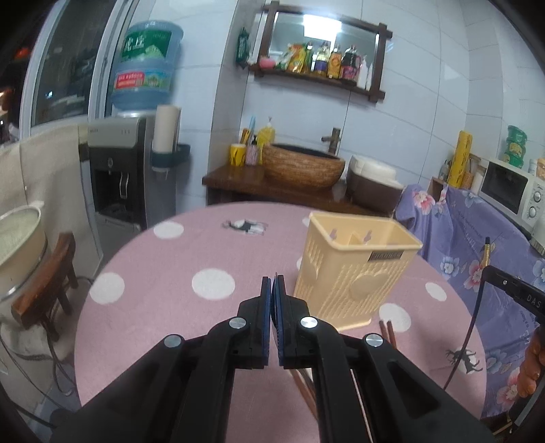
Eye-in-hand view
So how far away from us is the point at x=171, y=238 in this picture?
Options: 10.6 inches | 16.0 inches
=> 16.0 inches
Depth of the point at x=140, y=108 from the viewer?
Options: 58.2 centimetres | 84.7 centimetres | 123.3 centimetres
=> 58.2 centimetres
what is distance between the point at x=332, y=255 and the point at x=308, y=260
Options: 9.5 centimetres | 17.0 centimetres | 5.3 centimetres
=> 5.3 centimetres
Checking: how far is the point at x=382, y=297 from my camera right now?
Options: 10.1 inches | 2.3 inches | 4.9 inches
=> 10.1 inches
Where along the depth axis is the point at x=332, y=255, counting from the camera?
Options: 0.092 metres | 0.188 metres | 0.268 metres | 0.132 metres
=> 0.188 metres
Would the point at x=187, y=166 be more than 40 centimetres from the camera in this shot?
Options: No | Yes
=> Yes
